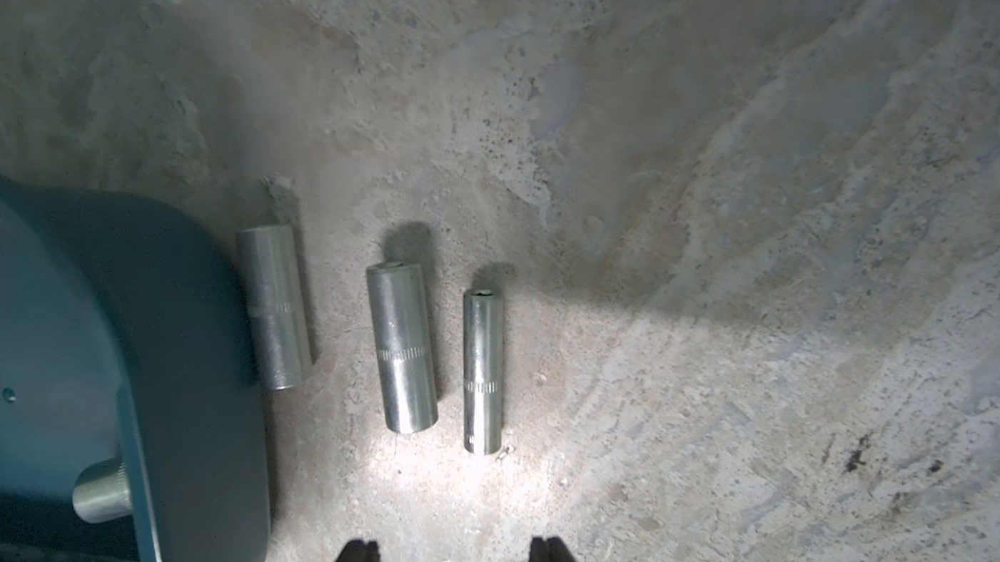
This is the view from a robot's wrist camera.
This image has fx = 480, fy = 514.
Am I right that the outer socket at column 398, row 303 is wider than 3 centimetres? Return a boolean.
false

I'd like the distance from the camera to the outer socket at column 398, row 303. Answer in a sentence.
By my estimate, the outer socket at column 398, row 303 is 13.5 centimetres from the camera.

What's the biggest dimension of the outer socket at column 398, row 303? Answer in a sentence.
The actual length of the outer socket at column 398, row 303 is close to 4.8 centimetres.

